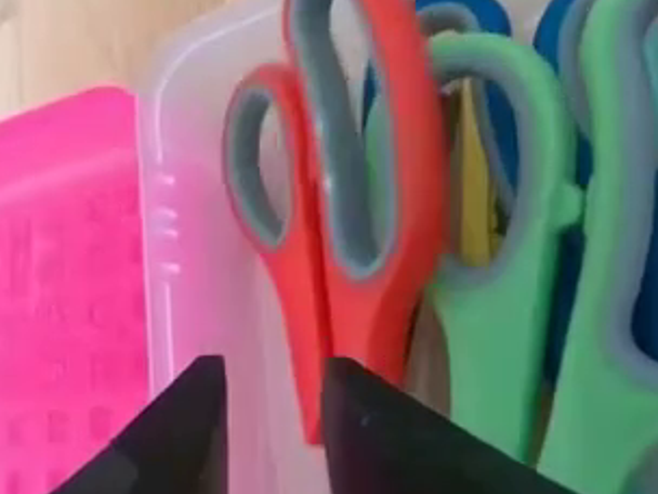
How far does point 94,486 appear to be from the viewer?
2.48 inches

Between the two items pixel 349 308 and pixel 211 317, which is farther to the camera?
pixel 211 317

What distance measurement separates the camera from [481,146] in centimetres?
13.2

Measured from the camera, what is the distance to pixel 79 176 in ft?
0.700

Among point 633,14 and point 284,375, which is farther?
point 284,375

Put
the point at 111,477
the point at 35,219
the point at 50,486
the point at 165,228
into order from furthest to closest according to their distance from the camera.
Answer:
the point at 35,219, the point at 50,486, the point at 165,228, the point at 111,477

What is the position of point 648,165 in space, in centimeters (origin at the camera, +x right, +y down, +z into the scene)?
(4.9, -1.3, 11.9)

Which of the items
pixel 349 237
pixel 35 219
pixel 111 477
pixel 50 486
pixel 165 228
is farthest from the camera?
pixel 35 219

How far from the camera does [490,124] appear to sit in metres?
0.132

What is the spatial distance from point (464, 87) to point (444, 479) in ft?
0.275

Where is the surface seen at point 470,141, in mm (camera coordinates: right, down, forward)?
(25, -19, 133)

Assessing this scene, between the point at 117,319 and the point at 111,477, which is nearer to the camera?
the point at 111,477

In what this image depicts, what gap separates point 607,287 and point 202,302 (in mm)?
89

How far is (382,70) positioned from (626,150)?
42mm

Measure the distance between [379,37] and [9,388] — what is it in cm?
16.0

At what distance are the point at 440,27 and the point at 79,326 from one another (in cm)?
13.3

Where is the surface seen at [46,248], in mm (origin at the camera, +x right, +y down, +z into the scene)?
(-92, 0, 217)

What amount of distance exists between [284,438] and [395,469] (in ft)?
0.318

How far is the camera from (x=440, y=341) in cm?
13.4

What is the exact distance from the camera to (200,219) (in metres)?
0.174

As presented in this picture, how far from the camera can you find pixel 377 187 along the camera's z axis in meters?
0.136

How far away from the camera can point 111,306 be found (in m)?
0.203

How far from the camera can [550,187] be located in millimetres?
124
